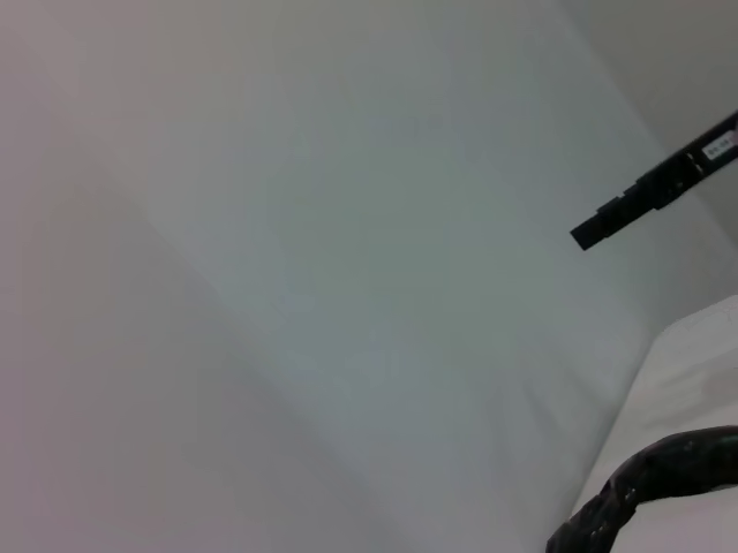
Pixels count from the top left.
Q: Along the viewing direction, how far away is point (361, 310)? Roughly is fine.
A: about 468 mm
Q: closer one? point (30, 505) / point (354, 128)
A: point (30, 505)
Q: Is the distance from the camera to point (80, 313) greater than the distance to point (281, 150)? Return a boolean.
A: false
